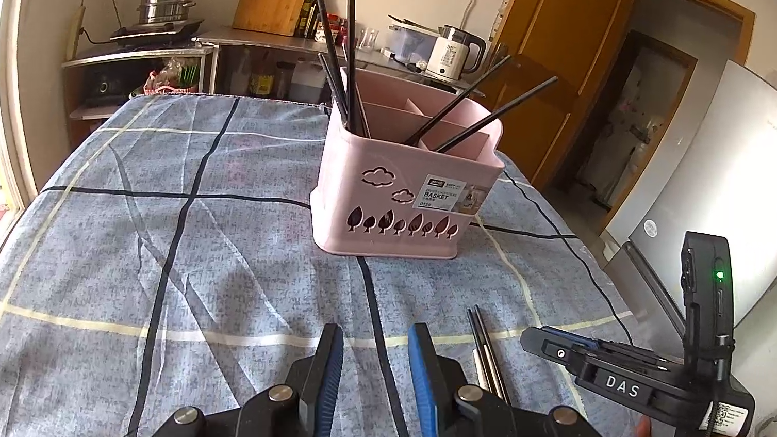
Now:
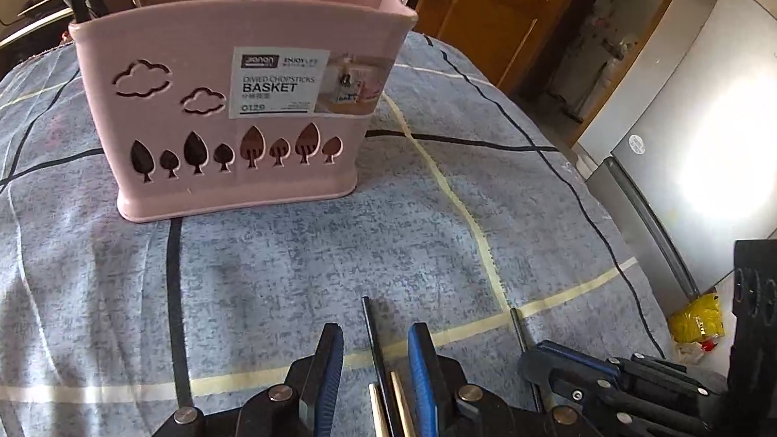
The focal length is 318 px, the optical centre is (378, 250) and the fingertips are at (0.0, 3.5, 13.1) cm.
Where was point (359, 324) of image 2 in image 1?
[466, 322]
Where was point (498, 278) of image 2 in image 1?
[535, 310]
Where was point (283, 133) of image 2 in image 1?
[433, 219]
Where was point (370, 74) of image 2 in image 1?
[480, 195]
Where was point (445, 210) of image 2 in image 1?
[506, 271]
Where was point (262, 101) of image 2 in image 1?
[430, 202]
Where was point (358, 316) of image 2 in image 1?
[465, 318]
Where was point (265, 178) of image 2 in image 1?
[414, 242]
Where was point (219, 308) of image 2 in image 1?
[399, 304]
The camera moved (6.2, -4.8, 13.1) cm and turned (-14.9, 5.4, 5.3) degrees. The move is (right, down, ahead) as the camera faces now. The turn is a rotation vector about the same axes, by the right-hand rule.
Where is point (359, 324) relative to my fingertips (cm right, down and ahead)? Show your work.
Match in image 1: (466, 322)
Lens distortion: small
Without the rotation = (466, 322) rotated by (14.9, -5.4, -5.3) degrees = (435, 231)
Shift in y = 231 - 324 = -93 px
Pixels from centre = 231 - 250 = -19 px
Depth = (focal length * move down - pixels from centre * move ahead) / shift = (318 * (-4.8) - (-19) * 13.1) / (-93) = (-1526.4 - (-248.9)) / (-93) = -1277.5 / (-93) = 13.7 cm
Right of the camera = (x - centre x) * depth / focal length = (359 - 378) * 13.7 / 318 = -0.8 cm
Down from the camera = (y - centre y) * depth / focal length = (324 - 250) * 13.7 / 318 = 3.2 cm
From the fingertips = (right, down, depth) - fingertips = (-0.8, 3.2, 13.7) - (0.0, 3.5, 13.1) = (-0.8, -0.3, 0.6) cm
Between the fingers? maybe
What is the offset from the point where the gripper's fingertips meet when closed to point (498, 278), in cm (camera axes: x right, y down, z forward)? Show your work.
Match in image 1: (535, 310)
Lens distortion: too large to triangulate
Depth by eye ~ 18.0 cm
Right of the camera ~ 7.2 cm
Down from the camera ~ 1.7 cm
From the fingertips = (right, down, depth) - fingertips = (7.2, 1.7, 18.0) - (0.0, 3.5, 13.1) = (7.2, -1.8, 4.9) cm
Between the fingers? no
